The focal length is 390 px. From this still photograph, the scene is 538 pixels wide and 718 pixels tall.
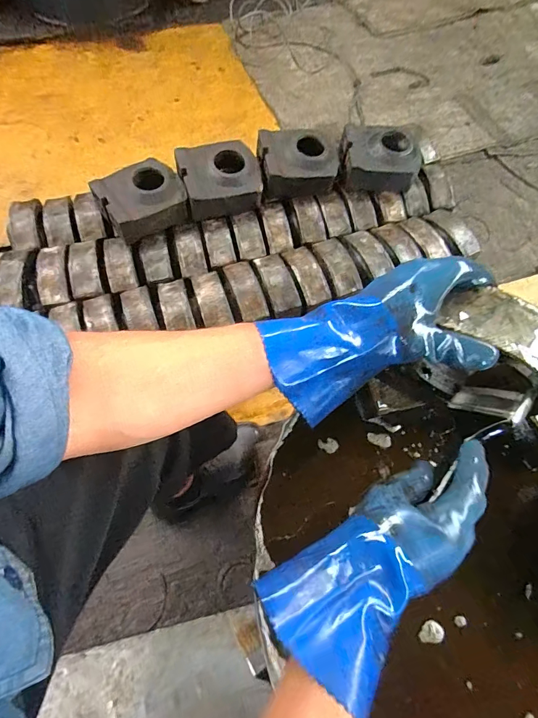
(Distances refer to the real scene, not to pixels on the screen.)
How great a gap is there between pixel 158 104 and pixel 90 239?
0.835 m

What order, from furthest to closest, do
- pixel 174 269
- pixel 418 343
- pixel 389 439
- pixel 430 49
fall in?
pixel 430 49
pixel 174 269
pixel 389 439
pixel 418 343

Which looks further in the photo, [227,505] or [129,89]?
[129,89]

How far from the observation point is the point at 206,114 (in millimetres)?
1443

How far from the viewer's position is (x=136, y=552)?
0.794m

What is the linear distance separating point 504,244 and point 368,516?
122.9 centimetres

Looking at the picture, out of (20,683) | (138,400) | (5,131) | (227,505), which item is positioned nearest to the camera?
(20,683)

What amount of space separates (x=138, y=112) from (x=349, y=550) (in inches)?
64.09

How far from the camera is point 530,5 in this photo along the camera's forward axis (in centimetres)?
189.1

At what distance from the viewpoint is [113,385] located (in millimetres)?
285

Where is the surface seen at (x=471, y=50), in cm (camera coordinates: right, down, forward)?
(85.8, -130.9, 164.1)

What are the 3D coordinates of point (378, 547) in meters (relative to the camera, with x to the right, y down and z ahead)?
(0.085, 0.146, 0.301)

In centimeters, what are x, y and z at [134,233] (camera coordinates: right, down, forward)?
(-31.9, -29.7, 91.4)

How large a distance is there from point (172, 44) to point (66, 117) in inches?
22.91

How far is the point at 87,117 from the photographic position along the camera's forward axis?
4.597 feet

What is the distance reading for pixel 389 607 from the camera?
27.3cm

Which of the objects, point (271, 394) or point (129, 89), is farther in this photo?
point (129, 89)

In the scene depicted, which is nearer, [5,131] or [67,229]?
[67,229]

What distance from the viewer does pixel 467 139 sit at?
4.621 feet

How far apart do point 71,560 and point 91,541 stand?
0.021 meters

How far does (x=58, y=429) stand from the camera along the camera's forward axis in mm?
260

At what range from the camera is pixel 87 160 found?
1.315m

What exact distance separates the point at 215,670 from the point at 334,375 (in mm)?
672
